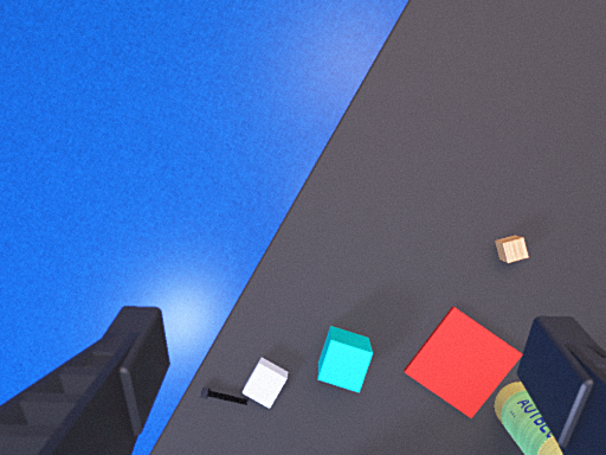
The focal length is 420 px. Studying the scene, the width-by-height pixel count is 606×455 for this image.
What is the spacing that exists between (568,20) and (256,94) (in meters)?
0.781

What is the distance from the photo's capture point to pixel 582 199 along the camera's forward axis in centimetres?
34.9

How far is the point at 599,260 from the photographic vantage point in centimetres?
35.3

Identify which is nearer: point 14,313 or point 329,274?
point 329,274

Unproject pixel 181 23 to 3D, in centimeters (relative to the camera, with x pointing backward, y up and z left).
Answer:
(-101.6, 49.8, 29.6)

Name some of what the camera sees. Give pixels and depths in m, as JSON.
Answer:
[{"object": "tile", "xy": [462, 361], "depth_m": 0.364}, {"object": "cube", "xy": [511, 249], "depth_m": 0.339}, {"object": "block", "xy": [345, 359], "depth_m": 0.337}, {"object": "bottle", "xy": [524, 421], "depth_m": 0.323}, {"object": "bolt", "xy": [221, 396], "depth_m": 0.377}]

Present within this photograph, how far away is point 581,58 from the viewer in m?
0.337

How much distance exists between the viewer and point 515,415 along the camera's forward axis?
336 mm

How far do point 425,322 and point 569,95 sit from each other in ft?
0.731

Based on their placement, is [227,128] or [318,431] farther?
[227,128]

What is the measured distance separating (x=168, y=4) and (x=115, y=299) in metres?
0.756

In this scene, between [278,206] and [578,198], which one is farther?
[278,206]

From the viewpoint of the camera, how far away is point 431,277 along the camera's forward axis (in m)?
0.362

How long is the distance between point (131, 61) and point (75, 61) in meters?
0.145

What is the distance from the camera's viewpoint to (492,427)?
37.4 cm

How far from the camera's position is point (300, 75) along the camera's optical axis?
1.014 metres

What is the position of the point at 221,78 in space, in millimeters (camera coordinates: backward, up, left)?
(-1025, 365, 199)

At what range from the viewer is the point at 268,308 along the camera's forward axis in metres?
0.373
